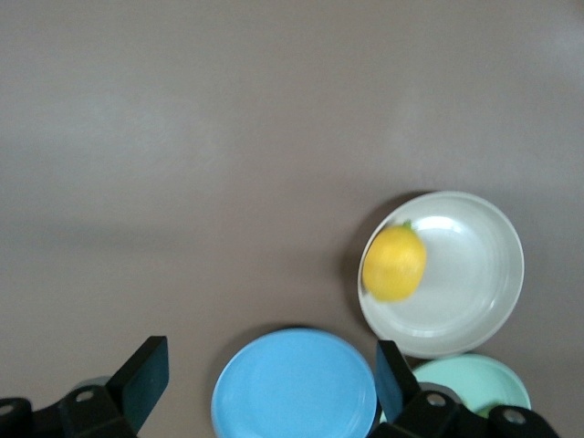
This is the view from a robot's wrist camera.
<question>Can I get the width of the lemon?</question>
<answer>I'd estimate 6 centimetres.</answer>
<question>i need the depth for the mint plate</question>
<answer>Around 46 centimetres.</answer>
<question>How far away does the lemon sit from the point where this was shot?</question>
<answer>Depth: 37 centimetres.</answer>
